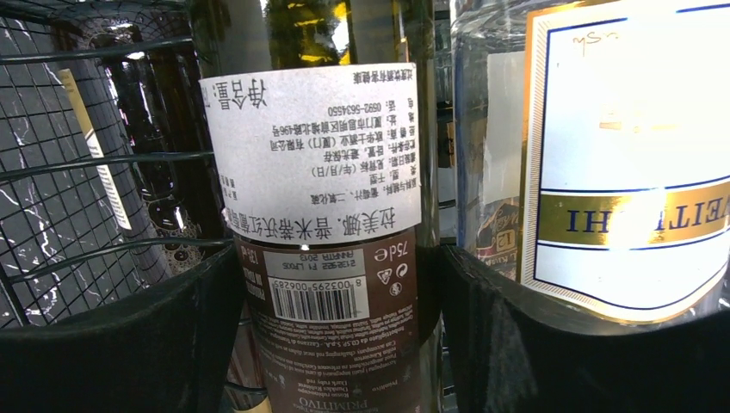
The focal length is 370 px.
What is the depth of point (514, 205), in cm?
11.4
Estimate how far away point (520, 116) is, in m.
0.105
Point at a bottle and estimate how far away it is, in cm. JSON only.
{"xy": [318, 64], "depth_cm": 9.0}
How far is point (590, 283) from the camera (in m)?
0.108
